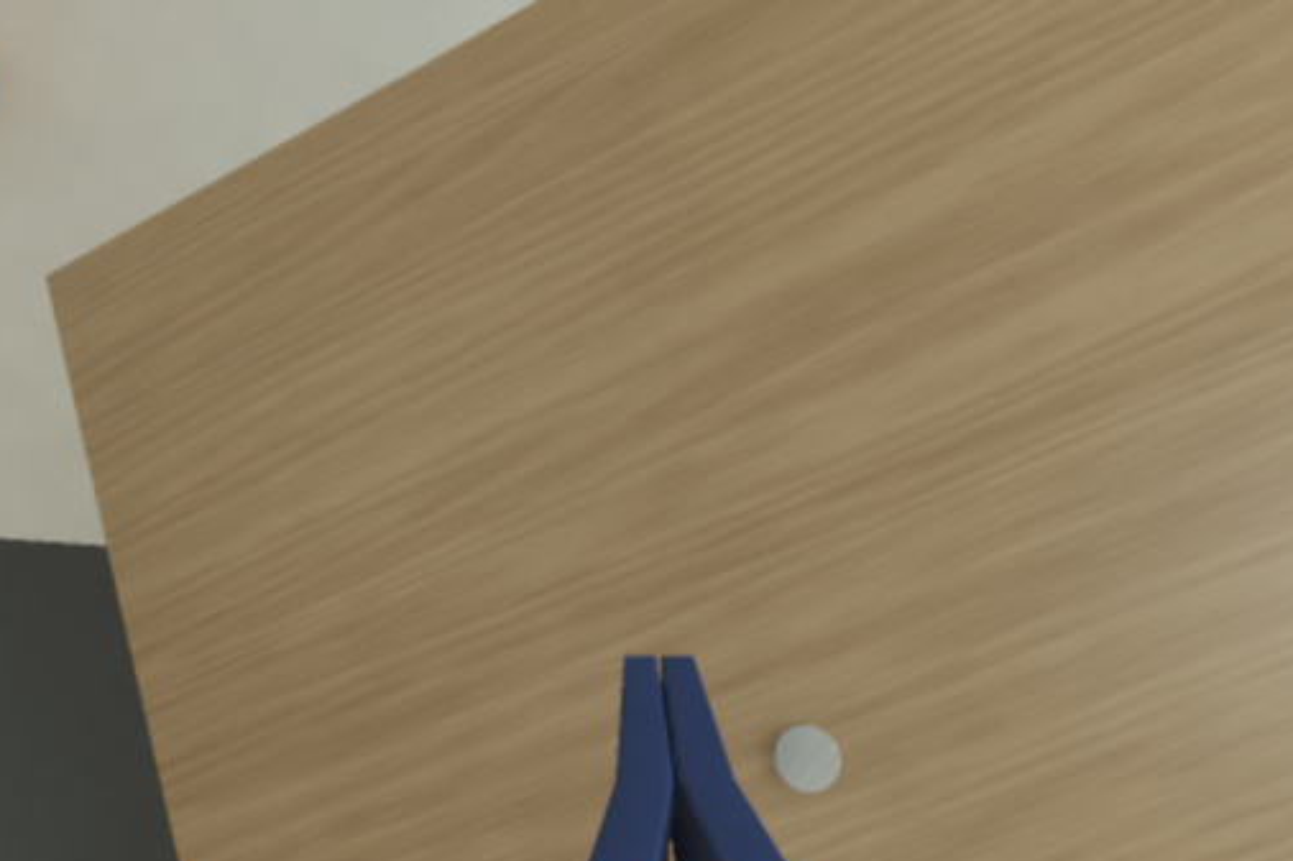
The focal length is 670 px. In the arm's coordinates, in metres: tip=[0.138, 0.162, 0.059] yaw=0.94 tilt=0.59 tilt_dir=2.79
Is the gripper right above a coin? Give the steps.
Coin: at (806, 757)
Going straight down, the gripper lands at: (690, 643)
Gap right in the picture ≈ 0.035 m
Gap up in the picture ≈ -0.034 m
Picture right, in the arm's axes = (cos(yaw), sin(yaw)) = (cos(0.94), sin(0.94)) = (0.590, 0.808)
Picture up, in the arm's axes = (-sin(yaw), cos(yaw)) = (-0.808, 0.590)
Move = gap right × picture right + gap up × picture up = 0.035 × (0.590, 0.808) + (-0.034) × (-0.808, 0.590) = (0.048, 0.008) m
Goal = tip + move = (0.138, 0.162) + (0.048, 0.008) = (0.186, 0.170) m
Distance to move = √(0.048² + 0.008²) = 0.049 m
Lined up (within 0.02 m)? 0.049 ≥ 0.02, so no
